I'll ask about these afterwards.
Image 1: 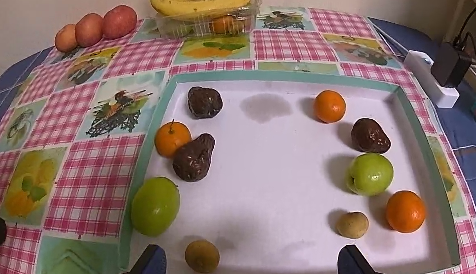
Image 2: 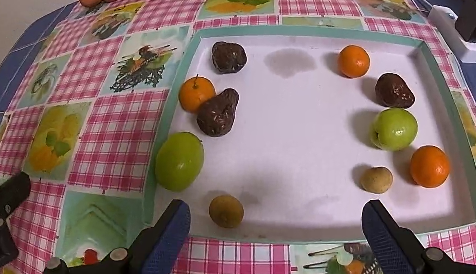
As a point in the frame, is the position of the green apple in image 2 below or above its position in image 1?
Above.

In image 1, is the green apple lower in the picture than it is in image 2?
Yes.

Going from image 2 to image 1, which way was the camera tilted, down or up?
Up.

